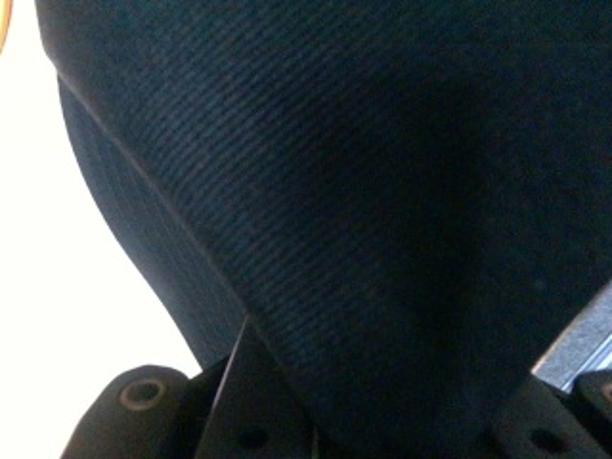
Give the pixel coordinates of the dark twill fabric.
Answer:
(371, 173)

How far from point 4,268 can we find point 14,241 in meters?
0.01

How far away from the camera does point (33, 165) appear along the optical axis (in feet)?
0.58

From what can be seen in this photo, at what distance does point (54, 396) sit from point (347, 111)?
0.704 ft

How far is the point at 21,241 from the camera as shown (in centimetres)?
18.5

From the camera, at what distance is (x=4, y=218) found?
18.2cm

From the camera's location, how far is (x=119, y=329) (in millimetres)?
196

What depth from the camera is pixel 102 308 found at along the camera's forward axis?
0.635 feet

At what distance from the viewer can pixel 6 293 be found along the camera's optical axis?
0.621 feet

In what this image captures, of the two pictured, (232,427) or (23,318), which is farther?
(23,318)

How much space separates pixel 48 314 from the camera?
0.632 feet

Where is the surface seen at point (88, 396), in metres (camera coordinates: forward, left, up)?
(0.203, 0.108, -0.083)

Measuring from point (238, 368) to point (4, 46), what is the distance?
180 mm

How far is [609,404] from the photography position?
0.06m

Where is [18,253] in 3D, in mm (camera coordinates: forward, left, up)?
(186, 132, -11)

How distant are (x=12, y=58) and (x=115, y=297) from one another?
0.11m

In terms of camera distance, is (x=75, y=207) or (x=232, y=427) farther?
(x=75, y=207)
